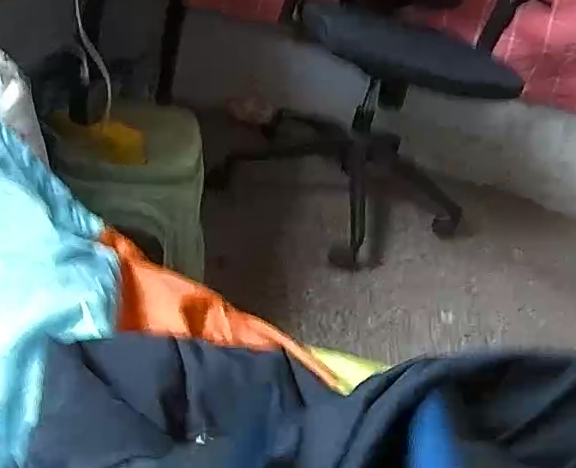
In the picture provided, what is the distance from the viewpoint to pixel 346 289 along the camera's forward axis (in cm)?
115.1

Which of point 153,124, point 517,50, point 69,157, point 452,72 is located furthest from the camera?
point 517,50

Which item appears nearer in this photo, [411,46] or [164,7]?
[411,46]

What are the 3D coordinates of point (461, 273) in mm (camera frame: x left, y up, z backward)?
(-445, -100, -1301)

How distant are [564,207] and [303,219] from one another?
3.487 ft

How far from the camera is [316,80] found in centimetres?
159.9

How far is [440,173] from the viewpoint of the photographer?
5.648 ft

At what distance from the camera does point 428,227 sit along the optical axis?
1425 mm

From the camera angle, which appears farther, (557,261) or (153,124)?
(557,261)

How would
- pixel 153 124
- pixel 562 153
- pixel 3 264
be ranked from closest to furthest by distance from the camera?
pixel 3 264 < pixel 153 124 < pixel 562 153

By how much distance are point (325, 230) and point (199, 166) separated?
56.4cm

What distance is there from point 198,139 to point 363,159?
57.2 cm

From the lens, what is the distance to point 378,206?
1.455 meters

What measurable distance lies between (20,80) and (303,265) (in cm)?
81.7

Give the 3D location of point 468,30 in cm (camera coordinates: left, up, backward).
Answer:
(-49.5, 58.1, -134.6)

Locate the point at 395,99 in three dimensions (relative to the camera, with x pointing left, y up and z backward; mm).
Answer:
(-247, 316, -1189)

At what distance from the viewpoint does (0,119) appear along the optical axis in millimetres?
395

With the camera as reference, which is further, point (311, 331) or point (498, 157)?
point (498, 157)

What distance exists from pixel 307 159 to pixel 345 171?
0.118 m

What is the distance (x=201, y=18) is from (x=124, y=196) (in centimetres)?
101.7

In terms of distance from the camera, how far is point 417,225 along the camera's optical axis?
56.26 inches

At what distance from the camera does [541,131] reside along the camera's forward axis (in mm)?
1606

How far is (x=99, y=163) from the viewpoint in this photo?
0.717 m
